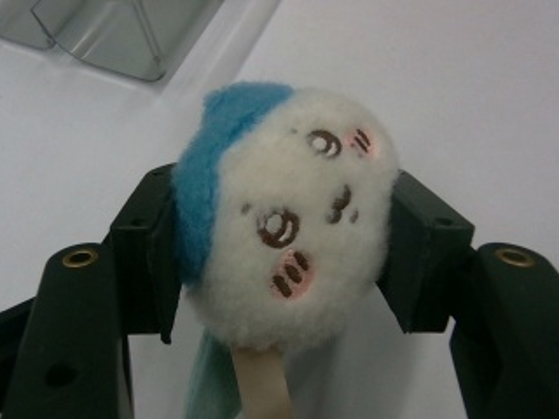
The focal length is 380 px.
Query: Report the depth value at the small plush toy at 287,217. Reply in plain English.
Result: The camera is separated from the small plush toy at 287,217 by 80 mm.
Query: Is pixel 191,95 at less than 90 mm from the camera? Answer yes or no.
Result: No
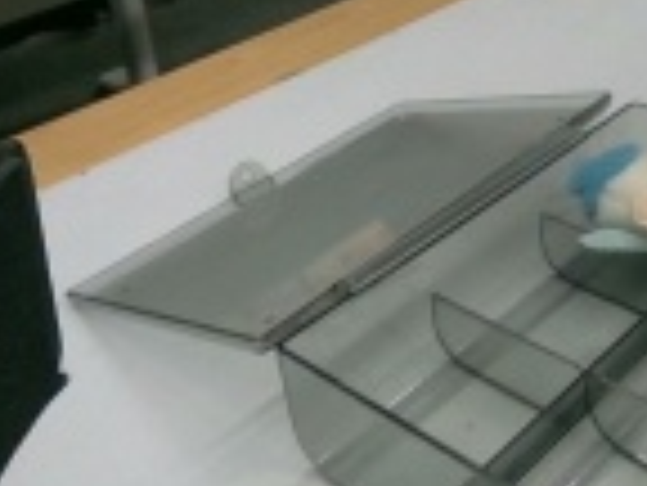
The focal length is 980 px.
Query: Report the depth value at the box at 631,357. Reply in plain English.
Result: The camera is separated from the box at 631,357 by 297 mm.
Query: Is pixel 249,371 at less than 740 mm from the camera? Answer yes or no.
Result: Yes
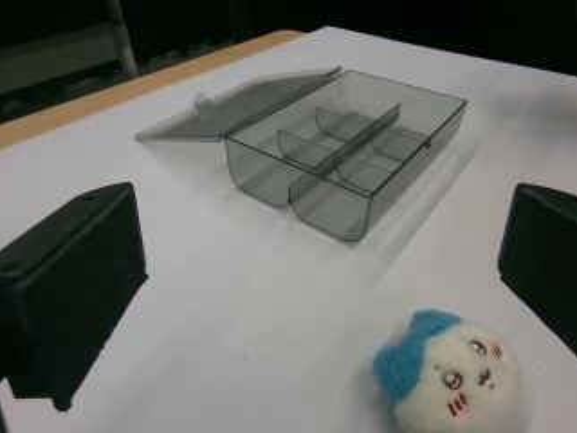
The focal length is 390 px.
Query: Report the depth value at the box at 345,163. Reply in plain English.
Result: The camera is separated from the box at 345,163 by 323 mm.
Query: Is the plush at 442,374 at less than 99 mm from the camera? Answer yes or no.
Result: No
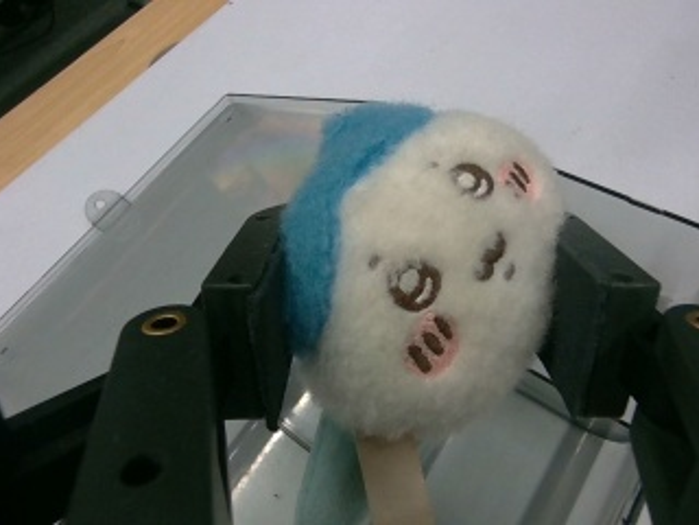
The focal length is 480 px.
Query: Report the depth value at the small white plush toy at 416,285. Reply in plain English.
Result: The camera is separated from the small white plush toy at 416,285 by 70 mm.
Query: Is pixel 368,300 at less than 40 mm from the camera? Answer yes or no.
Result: No
